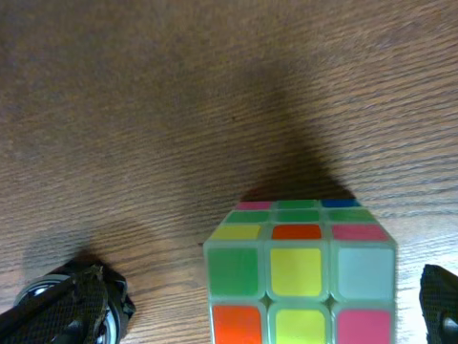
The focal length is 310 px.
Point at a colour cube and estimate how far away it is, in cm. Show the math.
Location: (301, 252)
Endpoints: (207, 271), (394, 271)
Apparent size = 394 - 207 = 187 px
Real size ≈ 5.4 cm
Depth = focal length * real size / apparent size = 310 * 5.4 / 187 = 9.0 cm
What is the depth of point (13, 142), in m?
0.161
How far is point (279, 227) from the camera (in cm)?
10.3
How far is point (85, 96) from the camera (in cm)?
15.2
